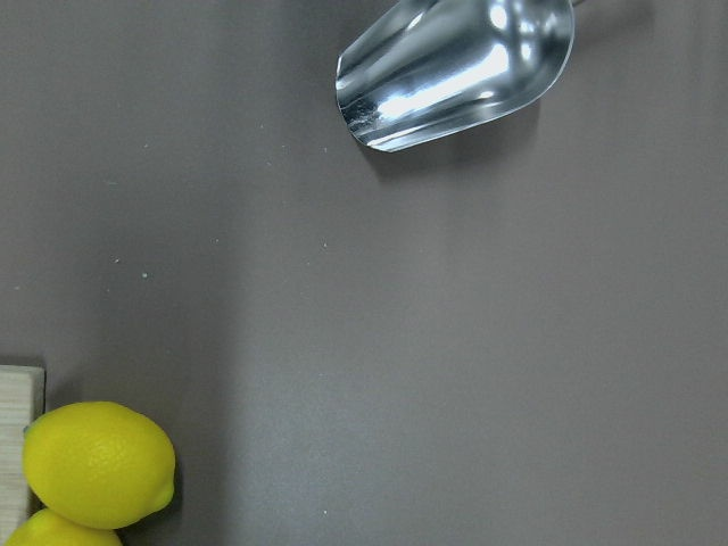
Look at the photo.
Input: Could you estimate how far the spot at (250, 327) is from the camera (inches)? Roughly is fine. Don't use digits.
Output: fourteen inches
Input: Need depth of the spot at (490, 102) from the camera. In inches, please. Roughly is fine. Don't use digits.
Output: thirteen inches
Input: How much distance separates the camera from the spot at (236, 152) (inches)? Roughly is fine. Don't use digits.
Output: fourteen inches
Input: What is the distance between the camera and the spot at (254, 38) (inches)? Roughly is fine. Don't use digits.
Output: fourteen inches
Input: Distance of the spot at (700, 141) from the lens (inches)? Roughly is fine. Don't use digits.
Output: fifteen inches
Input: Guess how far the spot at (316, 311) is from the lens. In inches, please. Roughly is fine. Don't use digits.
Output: fourteen inches
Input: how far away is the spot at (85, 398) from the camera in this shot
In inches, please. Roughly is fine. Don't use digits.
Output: fourteen inches
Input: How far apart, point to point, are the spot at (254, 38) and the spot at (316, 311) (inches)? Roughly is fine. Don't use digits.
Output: seven inches
